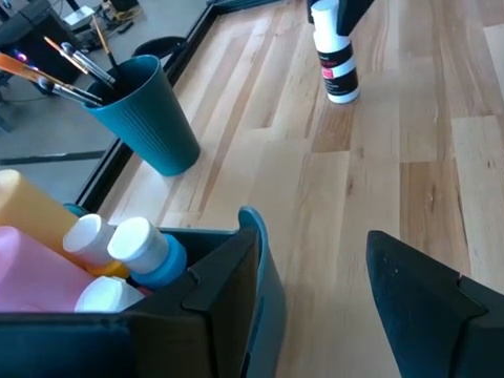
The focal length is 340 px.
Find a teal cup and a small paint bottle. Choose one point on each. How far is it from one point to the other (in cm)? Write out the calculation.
Teal cup: at (145, 117), depth: about 30.9 cm
Small paint bottle: at (149, 251), depth: about 18.8 cm
Gap across the image: about 11.3 cm
Depth gap = 30.9 - 18.8 = 12.1 cm
Straight-line distance = sqrt(gap across the image^2 + depth gap^2) = sqrt(11.3^2 + 12.1^2) = 16.6 cm
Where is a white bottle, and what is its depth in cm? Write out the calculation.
Location: (334, 45)
Edges: (319, 54), (351, 47)
Span in the image = sqrt((351 - 319)^2 + (54 - 47)^2) = 33 px
Actual span: about 3.0 cm
Depth = focal length * actual span / span in the image = 340 * 3.0 / 33 = 30.9 cm
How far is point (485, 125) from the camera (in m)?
0.287
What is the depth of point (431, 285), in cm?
6.9
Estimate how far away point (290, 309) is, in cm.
24.1
